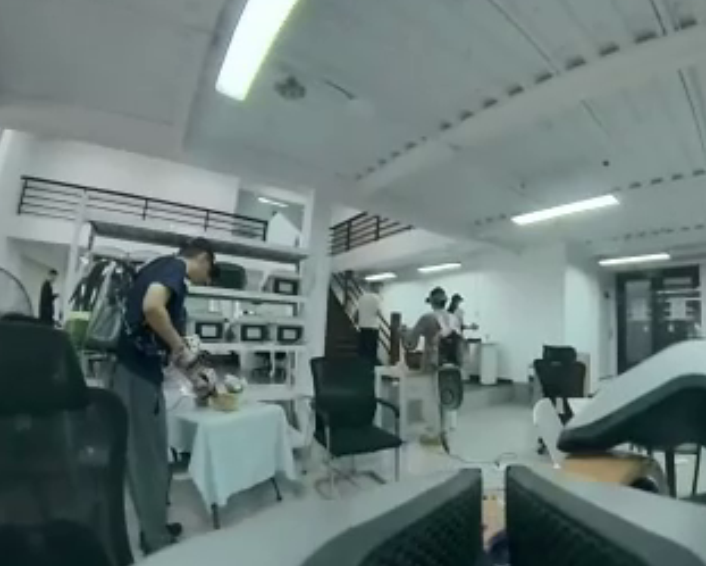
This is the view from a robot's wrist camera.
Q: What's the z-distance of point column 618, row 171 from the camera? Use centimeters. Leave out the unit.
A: 263.7
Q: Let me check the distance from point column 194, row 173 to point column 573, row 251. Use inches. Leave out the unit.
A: 312.6
